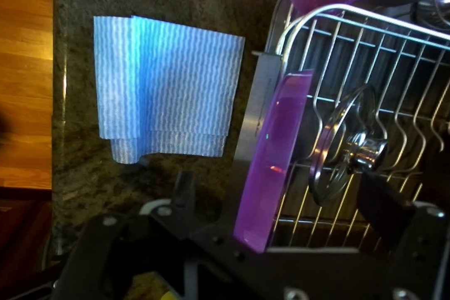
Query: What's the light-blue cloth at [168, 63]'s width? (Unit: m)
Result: 0.17
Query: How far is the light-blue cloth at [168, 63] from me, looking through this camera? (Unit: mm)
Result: 363
